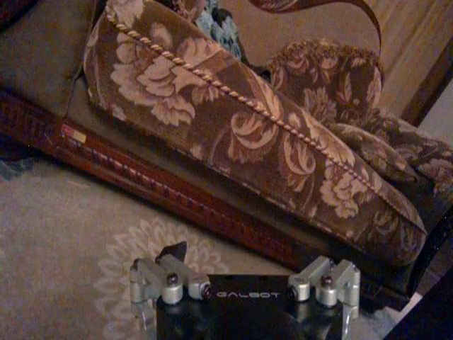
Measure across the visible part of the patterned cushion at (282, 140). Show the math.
Physical size: about 120.7 cm
Edge pixels: (91, 35), (418, 216)
Size in pixels = sqrt((418 - 91)^2 + (216 - 35)^2) = 374 px
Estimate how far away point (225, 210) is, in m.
0.770
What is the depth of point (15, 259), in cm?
47.2
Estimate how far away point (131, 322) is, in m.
0.512
